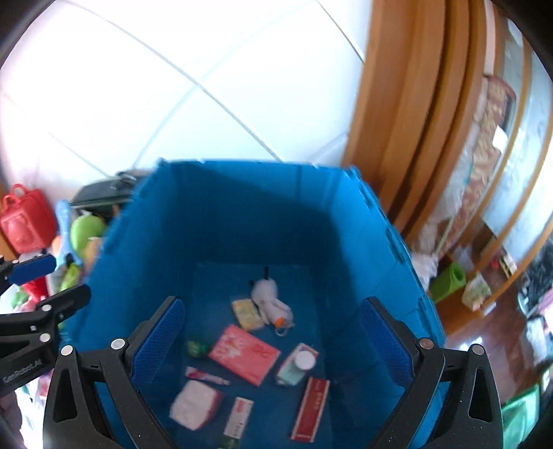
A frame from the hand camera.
Range to the pink box @ (244, 354)? A rough figure will do. Spell it out.
Three hundred fifty-seven millimetres
Depth reading at the white-capped bottle @ (299, 366)? A rough figure will do. Spell it out.
Two hundred eighty-four millimetres
What's the spatial distance between the red box @ (311, 408) and the deep blue crate @ (242, 214)? A rough figure will do. Spell it out.
Four hundred thirty-three millimetres
Camera distance of the white plush dog @ (270, 301)? A rough figure will do. Spell it out.
Four hundred fifty-two millimetres
Need depth of the white pack @ (197, 409) from the camera. A rough figure will do. Spell it out.
Two hundred twenty-three millimetres
